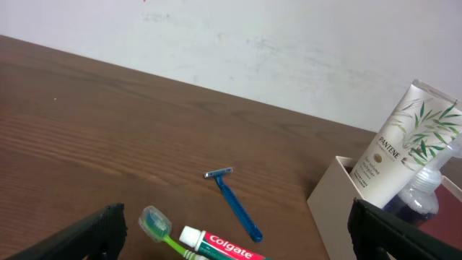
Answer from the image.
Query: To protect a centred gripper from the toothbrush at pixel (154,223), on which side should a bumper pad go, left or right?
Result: Left.
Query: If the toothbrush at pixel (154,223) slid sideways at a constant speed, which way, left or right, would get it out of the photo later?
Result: Right.
